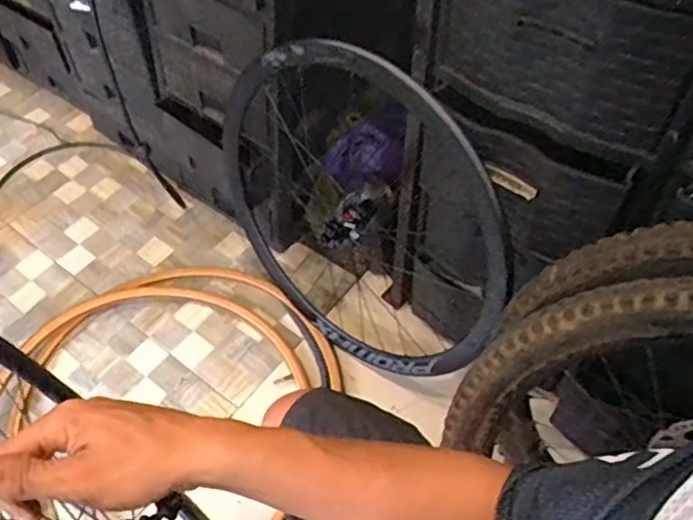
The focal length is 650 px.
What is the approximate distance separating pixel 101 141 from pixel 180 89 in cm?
51.1

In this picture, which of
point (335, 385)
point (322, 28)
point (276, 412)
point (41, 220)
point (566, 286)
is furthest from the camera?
point (41, 220)

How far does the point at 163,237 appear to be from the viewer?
5.038 feet

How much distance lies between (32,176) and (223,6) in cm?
82.6

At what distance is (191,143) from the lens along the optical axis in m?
1.360

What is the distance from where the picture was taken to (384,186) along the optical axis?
4.128 ft

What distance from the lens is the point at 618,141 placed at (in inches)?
30.89

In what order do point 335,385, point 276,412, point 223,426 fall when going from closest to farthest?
1. point 223,426
2. point 276,412
3. point 335,385

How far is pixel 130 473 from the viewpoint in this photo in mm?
371

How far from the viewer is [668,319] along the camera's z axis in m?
0.693

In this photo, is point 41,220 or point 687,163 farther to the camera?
point 41,220

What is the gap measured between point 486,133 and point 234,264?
775 mm

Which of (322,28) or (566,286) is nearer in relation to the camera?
(566,286)

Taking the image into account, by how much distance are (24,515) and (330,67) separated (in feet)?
2.460

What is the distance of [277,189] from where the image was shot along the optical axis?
1.344m

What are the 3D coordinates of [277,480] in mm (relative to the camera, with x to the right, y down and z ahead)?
(-44, 140, 408)

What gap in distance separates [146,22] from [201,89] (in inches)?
6.58

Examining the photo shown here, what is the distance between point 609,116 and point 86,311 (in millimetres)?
1084

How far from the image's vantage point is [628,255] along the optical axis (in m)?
0.755

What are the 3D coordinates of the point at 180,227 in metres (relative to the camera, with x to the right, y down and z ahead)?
(-0.405, -0.078, 1.554)

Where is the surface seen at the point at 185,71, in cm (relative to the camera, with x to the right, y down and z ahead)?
(-33.2, -38.9, 131.8)

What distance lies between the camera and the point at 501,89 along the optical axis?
2.782ft
